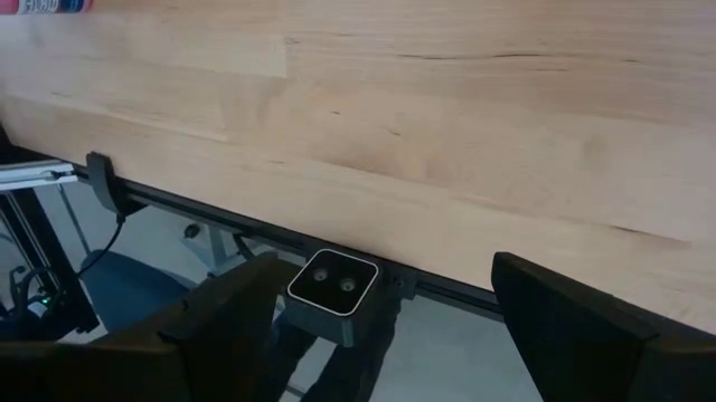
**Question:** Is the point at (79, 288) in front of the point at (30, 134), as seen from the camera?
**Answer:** Nope.

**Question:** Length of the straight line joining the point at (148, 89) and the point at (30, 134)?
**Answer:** 0.216 m.

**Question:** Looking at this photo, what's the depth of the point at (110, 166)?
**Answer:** 0.324 m.

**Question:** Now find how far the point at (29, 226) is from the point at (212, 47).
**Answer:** 0.401 m.

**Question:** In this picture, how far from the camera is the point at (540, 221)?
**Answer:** 0.173 m.

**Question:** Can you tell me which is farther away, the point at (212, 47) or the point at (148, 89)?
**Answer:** The point at (148, 89).

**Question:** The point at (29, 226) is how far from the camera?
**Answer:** 0.439 m.

